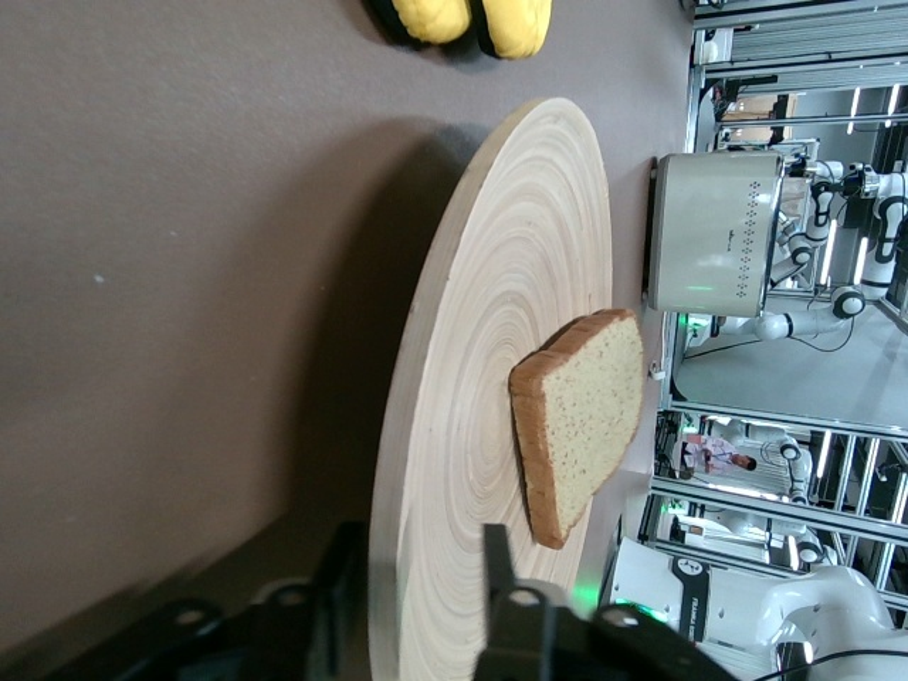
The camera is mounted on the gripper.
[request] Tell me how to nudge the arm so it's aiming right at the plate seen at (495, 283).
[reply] right 26 mm and up 83 mm
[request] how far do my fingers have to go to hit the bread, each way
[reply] right 84 mm, up 5 mm and forward 160 mm
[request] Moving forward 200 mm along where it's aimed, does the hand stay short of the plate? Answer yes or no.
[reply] no
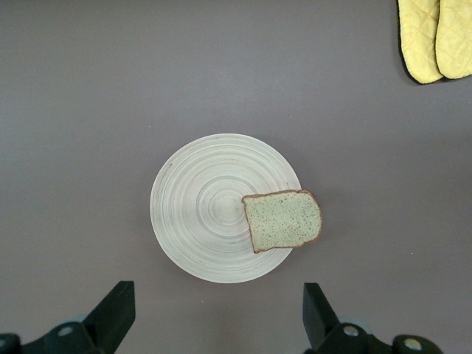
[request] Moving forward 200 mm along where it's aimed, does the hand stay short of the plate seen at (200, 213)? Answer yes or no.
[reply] yes
